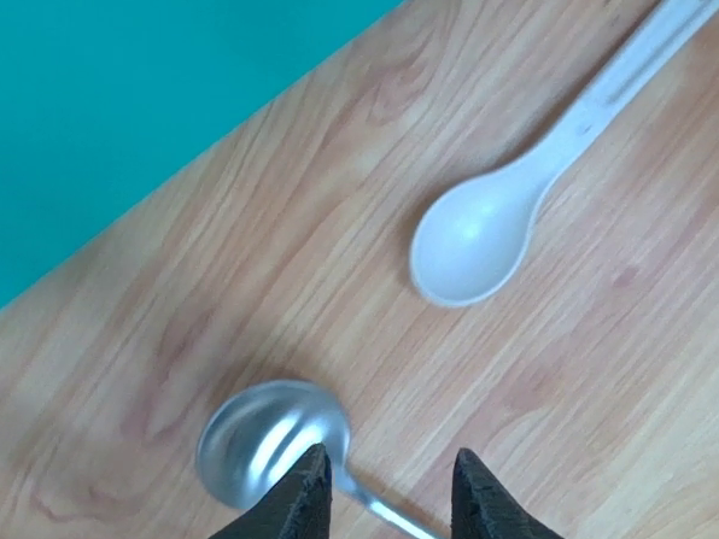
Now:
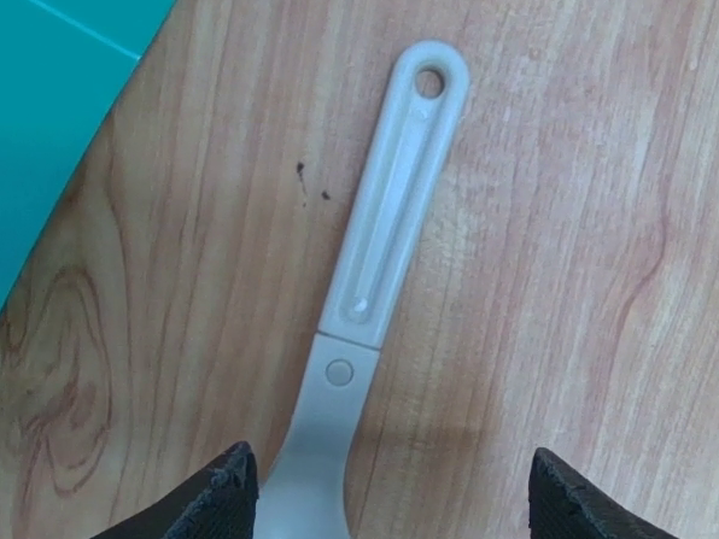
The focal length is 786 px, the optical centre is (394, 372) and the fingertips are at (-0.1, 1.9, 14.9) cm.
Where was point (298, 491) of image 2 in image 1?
[519, 185]
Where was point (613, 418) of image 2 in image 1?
[699, 241]
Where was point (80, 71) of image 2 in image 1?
out of view
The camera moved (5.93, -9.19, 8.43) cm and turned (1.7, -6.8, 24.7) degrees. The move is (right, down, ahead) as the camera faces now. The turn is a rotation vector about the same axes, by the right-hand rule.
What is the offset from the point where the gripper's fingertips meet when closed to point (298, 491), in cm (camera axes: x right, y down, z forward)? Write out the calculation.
In image 1: (519, 185)
Lens distortion: small
Corrected for the turn = (519, 185) rotated by (-1.7, 6.8, -24.7) degrees = (526, 150)
Disparity in y = 150 − 491 = -341 px
Pixels from centre = 150 − 372 = -222 px
Depth = (focal length × move down − pixels from centre × move ahead) / disparity = (786 × (-9.19) − (-222) × 8.43) / (-341) = (-7223.34 − (-1871.46)) / (-341) = -5351.88 / (-341) = 15.7 cm
Right of the camera = (x − centre x) × depth / focal length = (298 − 394) × 15.7 / 786 = -1.9 cm
Down from the camera = (y − centre y) × depth / focal length = (491 − 372) × 15.7 / 786 = 2.4 cm
Offset = (right, down, depth) − fingertips = (-1.9, 2.4, 15.7) − (-0.1, 1.9, 14.9) = (-1.8, 0.5, 0.8) cm
Between the fingers? yes
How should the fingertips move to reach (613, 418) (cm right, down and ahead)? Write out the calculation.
In image 1: (699, 241)
Lens distortion: small
Corrected for the turn = (699, 241) rotated by (-1.7, 6.8, -24.7) degrees = (723, 118)
Disparity in y = 118 − 418 = -300 px
Pixels from centre = 118 − 372 = -254 px
Depth = (focal length × move down − pixels from centre × move ahead) / disparity = (786 × (-9.19) − (-254) × 8.43) / (-300) = (-7223.34 − (-2141.22)) / (-300) = -5082.12 / (-300) = 16.9 cm
Right of the camera = (x − centre x) × depth / focal length = (613 − 394) × 16.9 / 786 = 4.7 cm
Down from the camera = (y − centre y) × depth / focal length = (418 − 372) × 16.9 / 786 = 1.0 cm
Offset = (right, down, depth) − fingertips = (4.7, 1.0, 16.9) − (-0.1, 1.9, 14.9) = (4.8, -0.9, 2.0) cm
Between the fingers? no
